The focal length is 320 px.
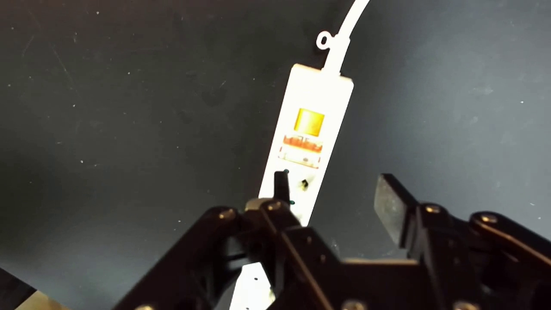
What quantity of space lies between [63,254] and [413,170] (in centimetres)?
41.4

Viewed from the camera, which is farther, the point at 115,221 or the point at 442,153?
the point at 115,221

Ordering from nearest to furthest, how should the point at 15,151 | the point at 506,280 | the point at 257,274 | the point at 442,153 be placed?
the point at 506,280
the point at 442,153
the point at 257,274
the point at 15,151

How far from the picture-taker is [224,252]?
10.9cm

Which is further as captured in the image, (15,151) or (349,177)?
(15,151)

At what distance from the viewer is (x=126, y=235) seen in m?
0.364

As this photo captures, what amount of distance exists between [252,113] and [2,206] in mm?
326

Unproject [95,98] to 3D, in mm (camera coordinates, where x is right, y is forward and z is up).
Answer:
(-179, 312, 57)

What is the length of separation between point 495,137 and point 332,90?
15.1 centimetres

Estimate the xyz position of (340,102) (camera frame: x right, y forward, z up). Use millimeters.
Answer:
(51, 256, 44)

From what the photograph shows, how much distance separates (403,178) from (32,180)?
0.398 m

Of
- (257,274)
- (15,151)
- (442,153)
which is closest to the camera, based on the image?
(442,153)

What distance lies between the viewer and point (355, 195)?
31.1 centimetres

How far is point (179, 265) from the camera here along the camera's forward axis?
9.0 cm

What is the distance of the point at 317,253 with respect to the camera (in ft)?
0.296

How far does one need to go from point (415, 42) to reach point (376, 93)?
5.0 centimetres

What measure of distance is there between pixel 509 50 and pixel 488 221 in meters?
0.205

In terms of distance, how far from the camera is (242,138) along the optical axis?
0.306 metres

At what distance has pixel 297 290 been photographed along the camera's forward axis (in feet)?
0.277

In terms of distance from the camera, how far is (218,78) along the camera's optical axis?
0.951 ft

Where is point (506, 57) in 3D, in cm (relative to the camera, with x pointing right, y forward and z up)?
(18.4, 25.3, 7.9)

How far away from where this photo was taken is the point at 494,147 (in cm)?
27.8

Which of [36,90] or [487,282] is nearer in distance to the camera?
[487,282]
